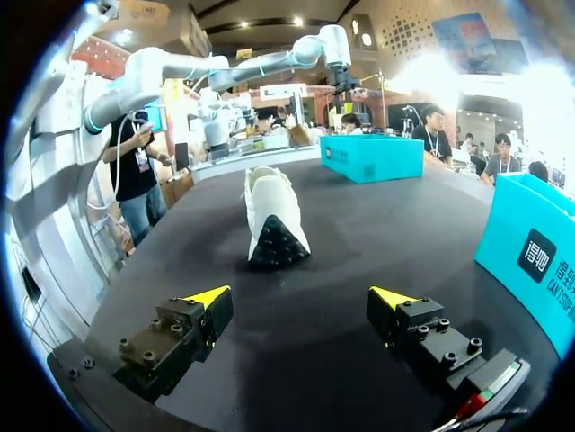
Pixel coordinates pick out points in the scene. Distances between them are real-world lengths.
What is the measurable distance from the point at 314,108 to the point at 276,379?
652.2 centimetres

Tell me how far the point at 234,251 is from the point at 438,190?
0.587 metres

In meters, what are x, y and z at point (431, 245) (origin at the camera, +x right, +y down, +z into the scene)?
(0.219, 0.040, 0.259)

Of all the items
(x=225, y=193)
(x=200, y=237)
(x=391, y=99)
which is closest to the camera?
(x=200, y=237)

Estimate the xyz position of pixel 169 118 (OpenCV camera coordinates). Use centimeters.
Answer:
(-319.2, -251.1, 327.7)

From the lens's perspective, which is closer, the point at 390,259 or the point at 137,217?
the point at 390,259

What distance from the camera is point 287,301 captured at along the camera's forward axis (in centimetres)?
20.6

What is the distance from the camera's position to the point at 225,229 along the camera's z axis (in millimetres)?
380

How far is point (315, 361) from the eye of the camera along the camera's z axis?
0.136m

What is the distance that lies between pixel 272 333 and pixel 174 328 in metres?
0.130

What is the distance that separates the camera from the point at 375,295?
95 millimetres

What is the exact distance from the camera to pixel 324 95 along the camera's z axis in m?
5.252

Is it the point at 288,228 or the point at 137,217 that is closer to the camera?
the point at 288,228

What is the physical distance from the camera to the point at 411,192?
46.9 cm

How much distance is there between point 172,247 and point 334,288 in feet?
1.087

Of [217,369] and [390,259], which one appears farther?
[390,259]

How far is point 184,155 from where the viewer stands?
1.858 m

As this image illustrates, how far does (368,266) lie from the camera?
24.2cm

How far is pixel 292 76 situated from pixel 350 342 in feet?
23.047

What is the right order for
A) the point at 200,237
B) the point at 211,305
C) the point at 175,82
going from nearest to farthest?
the point at 211,305 → the point at 200,237 → the point at 175,82

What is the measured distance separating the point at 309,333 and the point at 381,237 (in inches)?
8.11

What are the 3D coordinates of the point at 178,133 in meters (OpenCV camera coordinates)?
(-3.135, -2.255, 3.739)

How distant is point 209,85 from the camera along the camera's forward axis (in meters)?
0.587
